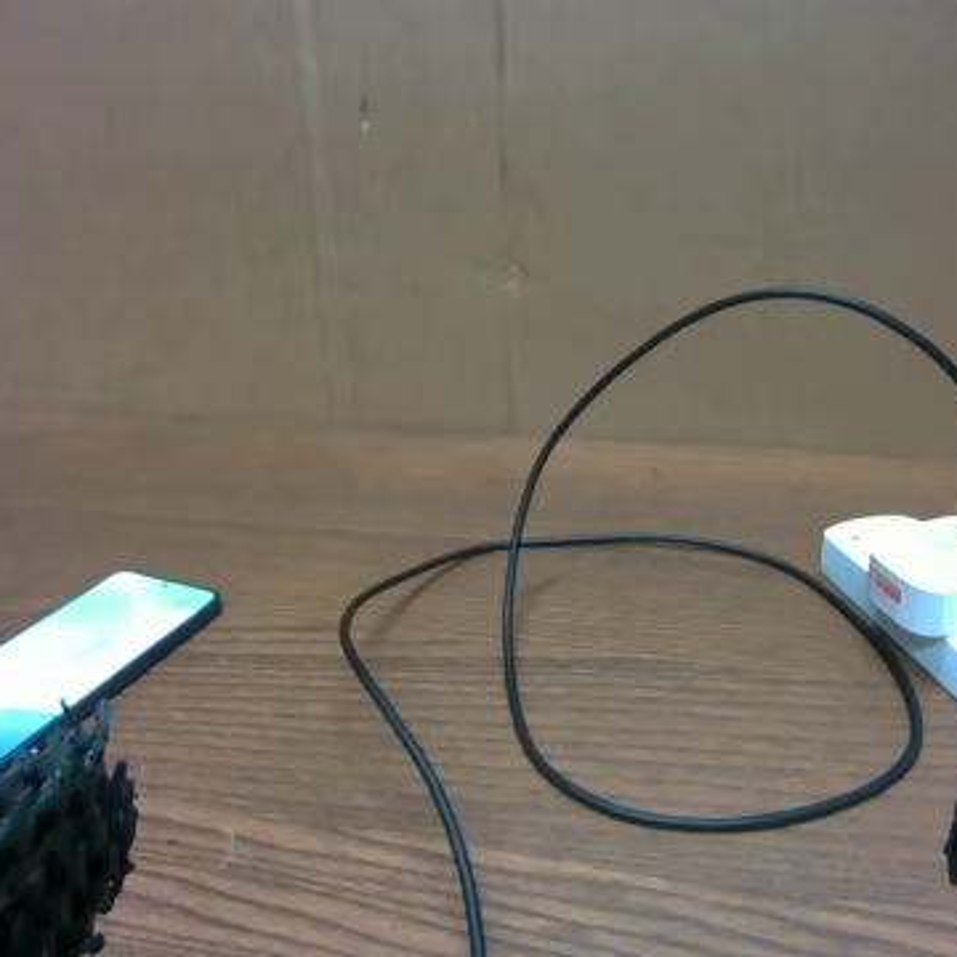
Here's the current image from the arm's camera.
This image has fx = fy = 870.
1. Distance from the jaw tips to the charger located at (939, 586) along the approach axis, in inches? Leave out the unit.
9.5
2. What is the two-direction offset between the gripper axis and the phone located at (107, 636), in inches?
left: 8.8 / down: 6.9
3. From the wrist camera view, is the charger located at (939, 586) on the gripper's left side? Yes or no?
No
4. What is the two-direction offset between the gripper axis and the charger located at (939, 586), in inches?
right: 6.2 / down: 4.8
